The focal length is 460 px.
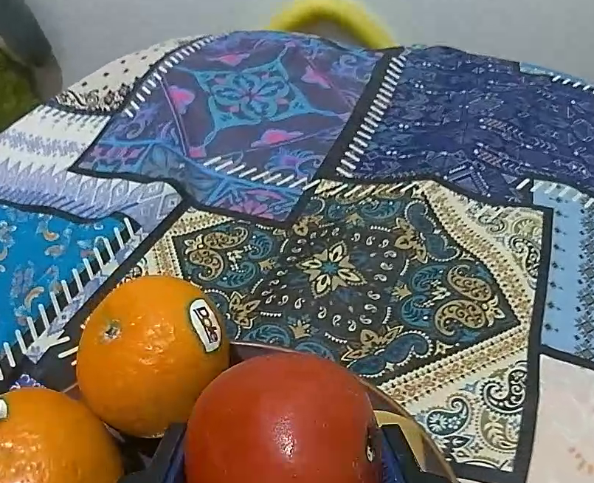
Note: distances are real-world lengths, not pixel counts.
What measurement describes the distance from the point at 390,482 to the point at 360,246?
0.179 metres

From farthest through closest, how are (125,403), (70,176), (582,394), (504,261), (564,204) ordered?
(70,176) → (564,204) → (504,261) → (582,394) → (125,403)

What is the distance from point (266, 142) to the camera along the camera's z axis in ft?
1.182

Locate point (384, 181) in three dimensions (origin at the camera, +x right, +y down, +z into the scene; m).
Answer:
(0.059, -0.042, 0.307)

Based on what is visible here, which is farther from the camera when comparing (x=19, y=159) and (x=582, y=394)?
(x=19, y=159)

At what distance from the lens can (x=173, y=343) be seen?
14.7 centimetres

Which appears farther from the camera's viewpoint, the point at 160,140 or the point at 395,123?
the point at 395,123

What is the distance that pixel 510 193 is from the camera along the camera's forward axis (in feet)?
0.923

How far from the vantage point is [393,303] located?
9.14 inches

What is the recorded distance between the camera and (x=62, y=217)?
300mm

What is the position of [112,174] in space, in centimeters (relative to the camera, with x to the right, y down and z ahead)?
(-13.8, -5.5, 32.5)

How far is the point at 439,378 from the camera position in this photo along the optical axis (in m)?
0.194

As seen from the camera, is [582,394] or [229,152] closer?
[582,394]

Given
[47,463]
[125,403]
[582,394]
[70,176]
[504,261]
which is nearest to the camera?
[47,463]

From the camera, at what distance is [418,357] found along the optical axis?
7.99 inches

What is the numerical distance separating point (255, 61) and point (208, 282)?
0.873ft

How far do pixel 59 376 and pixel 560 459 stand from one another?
0.793 feet

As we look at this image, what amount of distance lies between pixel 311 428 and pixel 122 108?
36.9 cm

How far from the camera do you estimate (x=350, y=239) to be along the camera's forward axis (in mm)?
264

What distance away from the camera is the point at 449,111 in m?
0.357

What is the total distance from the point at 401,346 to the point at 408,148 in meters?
0.175

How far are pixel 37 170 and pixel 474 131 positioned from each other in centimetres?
35.6

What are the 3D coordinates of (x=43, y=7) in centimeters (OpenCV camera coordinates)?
(-78.0, -79.6, 116.5)
